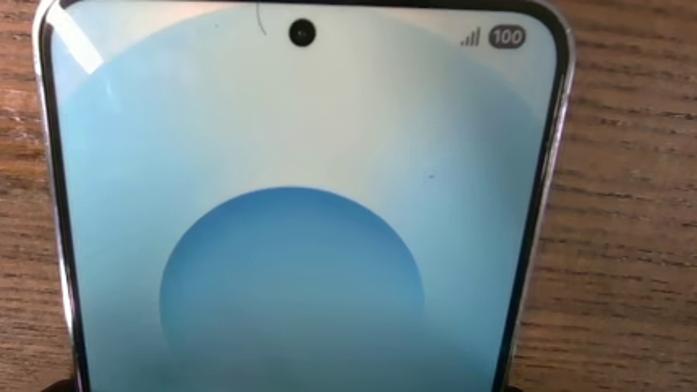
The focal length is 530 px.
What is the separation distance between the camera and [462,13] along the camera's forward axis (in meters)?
0.071

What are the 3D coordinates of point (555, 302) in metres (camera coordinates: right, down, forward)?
(0.036, 0.019, 0.095)

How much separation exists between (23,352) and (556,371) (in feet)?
0.322

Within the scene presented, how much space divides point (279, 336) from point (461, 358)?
3.0cm

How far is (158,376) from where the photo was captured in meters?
0.079

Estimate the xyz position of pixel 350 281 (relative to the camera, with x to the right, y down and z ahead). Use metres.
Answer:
(0.000, 0.013, 0.079)

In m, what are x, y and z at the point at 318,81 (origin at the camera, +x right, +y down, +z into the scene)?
(-0.004, -0.015, 0.071)

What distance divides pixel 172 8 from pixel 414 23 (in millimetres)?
31

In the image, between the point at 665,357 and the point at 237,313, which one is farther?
the point at 665,357

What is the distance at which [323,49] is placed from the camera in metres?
0.070

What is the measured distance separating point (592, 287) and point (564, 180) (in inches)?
0.83

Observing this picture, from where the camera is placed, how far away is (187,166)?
0.071m

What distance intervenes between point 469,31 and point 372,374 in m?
0.053

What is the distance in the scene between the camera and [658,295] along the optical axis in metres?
0.097

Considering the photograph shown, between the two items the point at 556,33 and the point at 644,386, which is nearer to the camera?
the point at 556,33

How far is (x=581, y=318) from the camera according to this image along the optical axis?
0.097 metres

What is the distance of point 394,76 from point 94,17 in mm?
40

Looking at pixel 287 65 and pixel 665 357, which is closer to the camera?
pixel 287 65

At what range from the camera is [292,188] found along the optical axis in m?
0.074

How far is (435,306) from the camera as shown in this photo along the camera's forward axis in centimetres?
8.2

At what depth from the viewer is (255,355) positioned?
8.1cm
